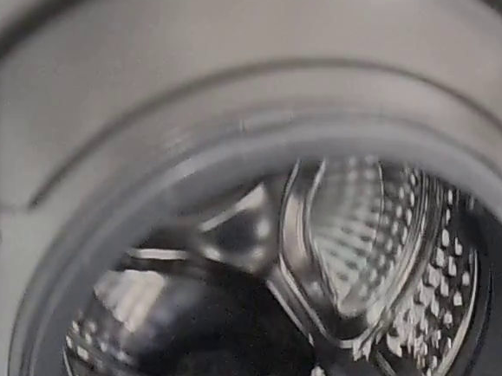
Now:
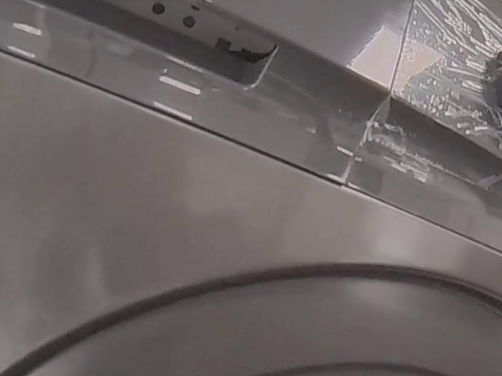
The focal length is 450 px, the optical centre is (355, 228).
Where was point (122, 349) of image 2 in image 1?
[126, 11]
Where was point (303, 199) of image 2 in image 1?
out of view
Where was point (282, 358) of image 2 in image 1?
[300, 39]
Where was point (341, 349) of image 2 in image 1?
[364, 40]
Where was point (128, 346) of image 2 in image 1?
[133, 8]
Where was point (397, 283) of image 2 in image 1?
out of view
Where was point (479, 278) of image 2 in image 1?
out of view
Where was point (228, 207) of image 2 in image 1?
out of view
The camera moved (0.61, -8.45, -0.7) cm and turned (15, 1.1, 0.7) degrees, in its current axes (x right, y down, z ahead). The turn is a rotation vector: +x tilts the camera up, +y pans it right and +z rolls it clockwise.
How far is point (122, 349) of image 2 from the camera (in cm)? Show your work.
Match in image 1: (126, 11)
Lens distortion: too large to triangulate
Estimated depth ≈ 16.0 cm
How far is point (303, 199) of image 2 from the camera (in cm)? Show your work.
Match in image 1: out of view, so can't triangulate
Estimated depth ≈ 17.3 cm
